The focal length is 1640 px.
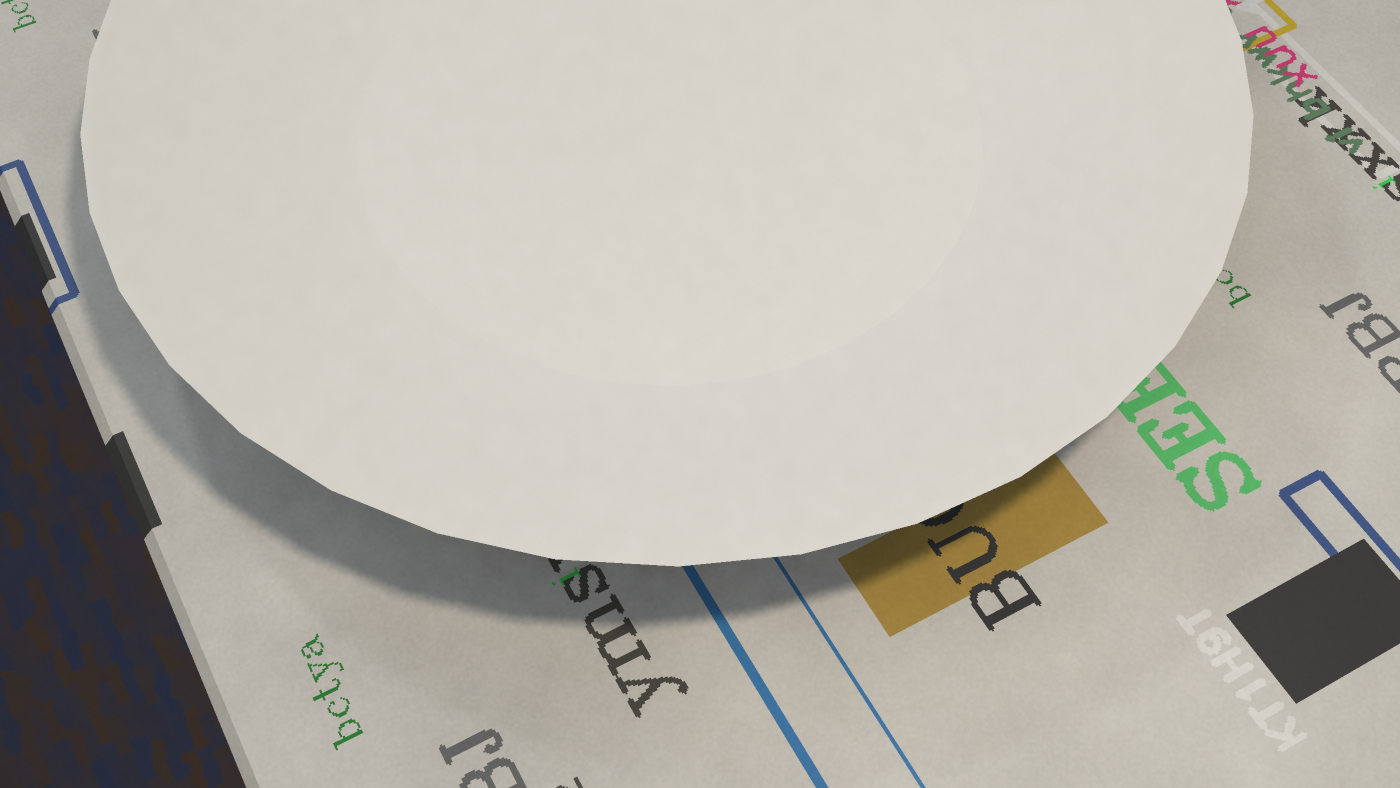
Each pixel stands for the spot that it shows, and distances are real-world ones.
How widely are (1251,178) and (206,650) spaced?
0.214 m

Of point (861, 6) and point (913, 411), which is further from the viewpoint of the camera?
point (861, 6)

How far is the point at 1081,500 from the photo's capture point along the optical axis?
0.283 metres

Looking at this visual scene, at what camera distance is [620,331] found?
0.298 metres

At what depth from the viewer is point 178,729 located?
4.024ft

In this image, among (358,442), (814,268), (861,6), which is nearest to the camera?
(358,442)

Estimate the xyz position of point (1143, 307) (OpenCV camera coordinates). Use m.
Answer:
(0.075, -0.015, 0.279)

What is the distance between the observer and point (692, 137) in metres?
0.323

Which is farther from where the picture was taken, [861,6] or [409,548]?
[861,6]

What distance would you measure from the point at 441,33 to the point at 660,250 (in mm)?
73

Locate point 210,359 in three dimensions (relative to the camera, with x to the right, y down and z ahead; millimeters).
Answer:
(-81, -6, 271)

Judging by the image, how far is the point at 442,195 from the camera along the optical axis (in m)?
0.315

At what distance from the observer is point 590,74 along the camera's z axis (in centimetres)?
33.2

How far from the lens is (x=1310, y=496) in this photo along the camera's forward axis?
28.4 centimetres

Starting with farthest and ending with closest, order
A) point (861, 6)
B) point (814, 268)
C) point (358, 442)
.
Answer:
point (861, 6) > point (814, 268) > point (358, 442)

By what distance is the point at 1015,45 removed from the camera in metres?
0.331

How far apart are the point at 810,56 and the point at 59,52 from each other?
15.6 centimetres

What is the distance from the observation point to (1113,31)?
322 millimetres

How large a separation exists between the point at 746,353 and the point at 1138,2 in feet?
0.355

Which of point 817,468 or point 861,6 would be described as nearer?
point 817,468

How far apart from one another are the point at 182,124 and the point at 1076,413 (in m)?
0.171

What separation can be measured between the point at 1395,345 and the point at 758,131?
0.413 ft

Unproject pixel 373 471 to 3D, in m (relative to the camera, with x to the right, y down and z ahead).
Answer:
(-0.052, 0.012, 0.260)
